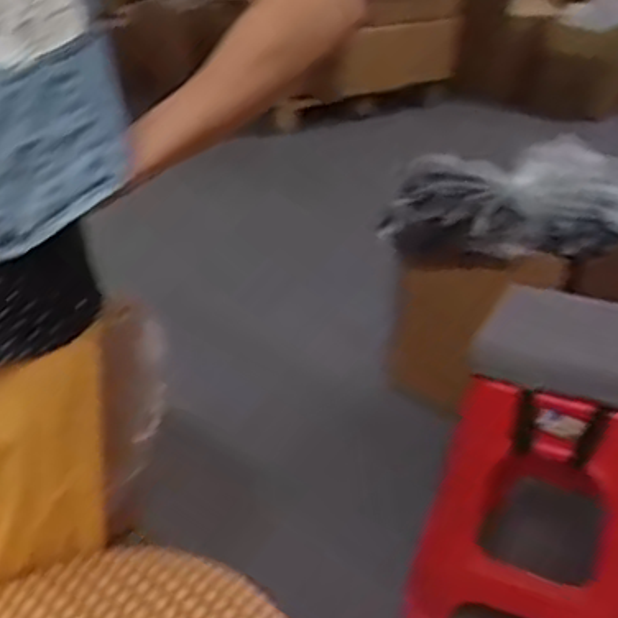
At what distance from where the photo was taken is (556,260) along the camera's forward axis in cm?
207.1

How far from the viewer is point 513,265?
87.74 inches

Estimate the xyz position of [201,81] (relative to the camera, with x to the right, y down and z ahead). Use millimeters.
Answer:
(-105, -223, 966)

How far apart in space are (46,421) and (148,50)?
0.367 metres

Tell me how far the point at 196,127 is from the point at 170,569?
0.449m

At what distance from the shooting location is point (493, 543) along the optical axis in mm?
1532

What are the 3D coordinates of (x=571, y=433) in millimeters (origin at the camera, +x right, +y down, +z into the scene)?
(380, 179, 1481)

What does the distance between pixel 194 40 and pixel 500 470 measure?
892mm

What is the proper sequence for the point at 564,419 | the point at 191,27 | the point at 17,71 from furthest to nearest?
the point at 564,419, the point at 191,27, the point at 17,71

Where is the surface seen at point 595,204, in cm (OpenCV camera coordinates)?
(59.0, -21.6, 208.5)

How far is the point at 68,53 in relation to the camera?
75.5 cm

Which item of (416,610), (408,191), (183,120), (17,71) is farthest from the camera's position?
(408,191)

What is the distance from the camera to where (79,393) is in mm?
907

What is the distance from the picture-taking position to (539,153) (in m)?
2.133

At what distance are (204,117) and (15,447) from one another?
379mm

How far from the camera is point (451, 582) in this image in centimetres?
159.5

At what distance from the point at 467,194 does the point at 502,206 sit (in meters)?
0.077

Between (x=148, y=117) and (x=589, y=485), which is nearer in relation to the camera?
(x=148, y=117)

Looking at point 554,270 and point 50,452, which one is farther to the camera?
point 554,270

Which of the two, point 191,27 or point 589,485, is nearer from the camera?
point 191,27

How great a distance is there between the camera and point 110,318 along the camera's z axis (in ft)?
5.386

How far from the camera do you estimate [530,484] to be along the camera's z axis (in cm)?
153.6

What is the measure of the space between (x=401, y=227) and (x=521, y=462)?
0.726 metres
